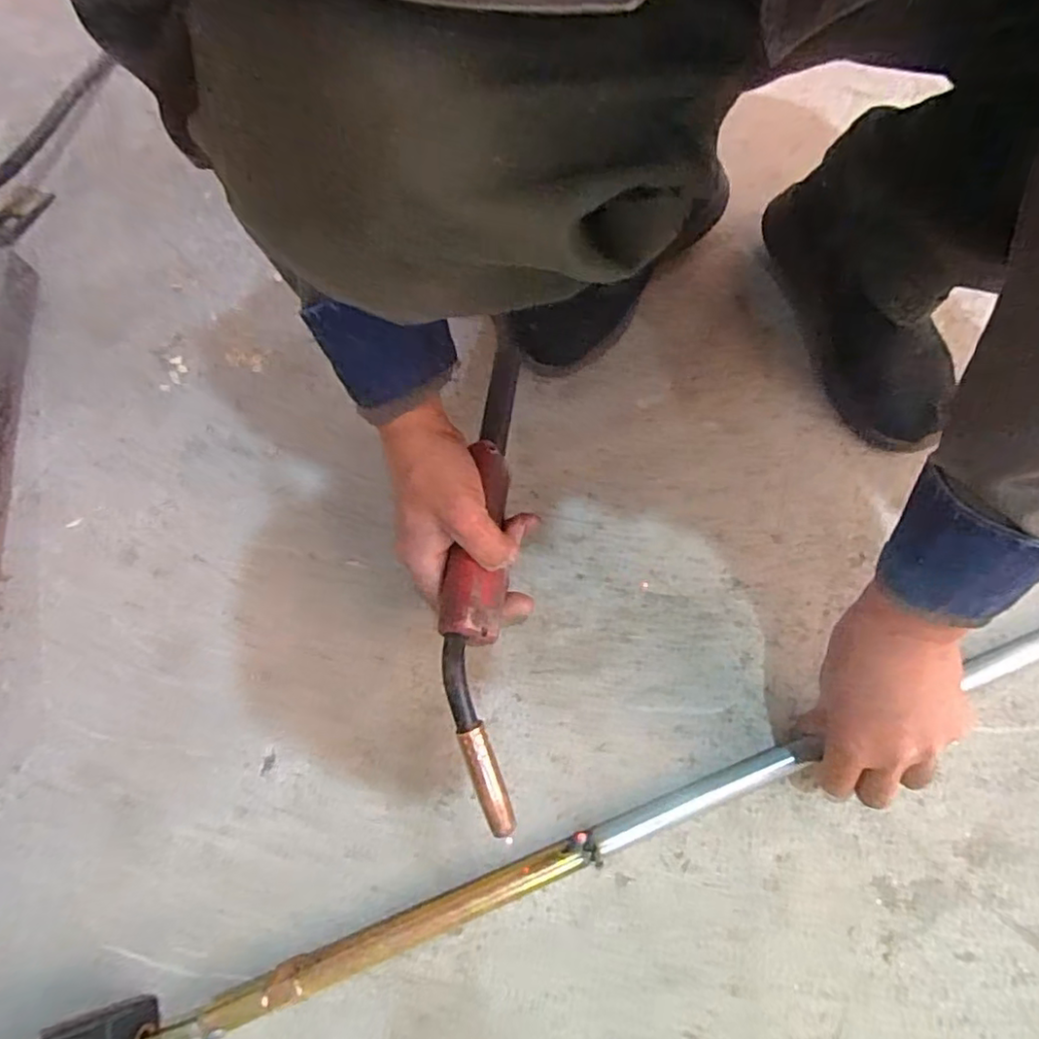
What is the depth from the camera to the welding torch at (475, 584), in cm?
44.1
